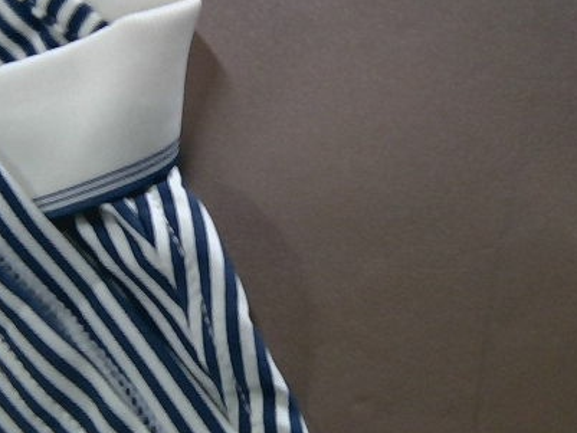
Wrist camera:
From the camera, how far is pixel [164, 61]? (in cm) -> 15.8
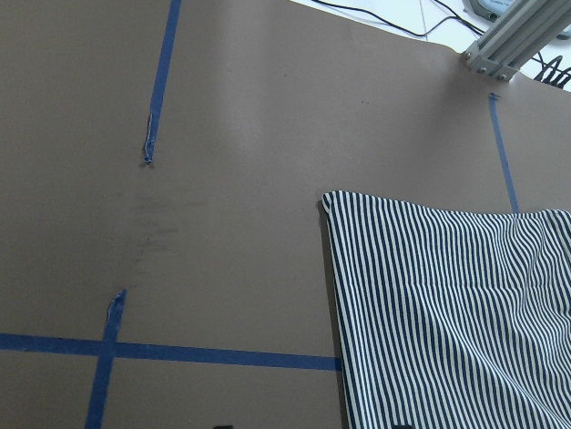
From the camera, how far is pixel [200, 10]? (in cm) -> 44.2
